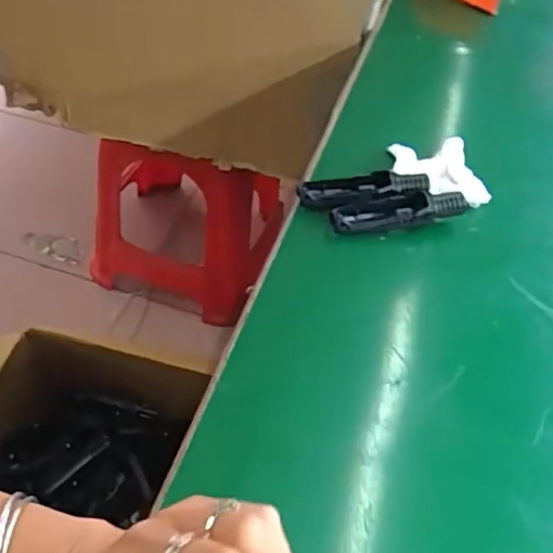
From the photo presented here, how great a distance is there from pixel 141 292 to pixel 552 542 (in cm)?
111.9

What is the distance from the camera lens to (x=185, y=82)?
1.05m

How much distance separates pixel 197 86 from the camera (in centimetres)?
105.0

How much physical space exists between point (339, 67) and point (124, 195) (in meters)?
0.95

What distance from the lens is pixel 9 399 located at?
102.3 centimetres

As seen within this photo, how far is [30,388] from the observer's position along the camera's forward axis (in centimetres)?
102.4

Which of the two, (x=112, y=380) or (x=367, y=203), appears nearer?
(x=367, y=203)

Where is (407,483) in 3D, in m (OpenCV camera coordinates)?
(0.086, 0.139, 0.430)

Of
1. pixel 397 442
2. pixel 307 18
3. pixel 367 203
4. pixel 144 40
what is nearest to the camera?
pixel 397 442

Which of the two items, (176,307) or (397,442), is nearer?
(397,442)

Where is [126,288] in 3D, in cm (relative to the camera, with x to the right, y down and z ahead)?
(-35.3, 2.8, 141.4)

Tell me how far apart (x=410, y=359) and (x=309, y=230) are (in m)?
0.15

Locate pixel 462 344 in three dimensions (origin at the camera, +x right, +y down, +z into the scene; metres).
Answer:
(0.140, 0.051, 0.488)

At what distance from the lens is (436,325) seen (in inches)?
19.46

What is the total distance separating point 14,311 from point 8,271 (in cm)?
10.1

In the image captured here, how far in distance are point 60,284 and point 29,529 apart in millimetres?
1218

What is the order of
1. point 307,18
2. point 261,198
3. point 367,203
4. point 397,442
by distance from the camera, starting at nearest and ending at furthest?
1. point 397,442
2. point 367,203
3. point 307,18
4. point 261,198

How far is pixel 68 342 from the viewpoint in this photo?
3.077 ft

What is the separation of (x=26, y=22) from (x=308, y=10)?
0.52 m

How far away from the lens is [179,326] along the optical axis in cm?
140.6

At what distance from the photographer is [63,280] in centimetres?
145.6

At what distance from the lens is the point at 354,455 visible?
0.44 metres

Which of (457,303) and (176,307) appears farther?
(176,307)
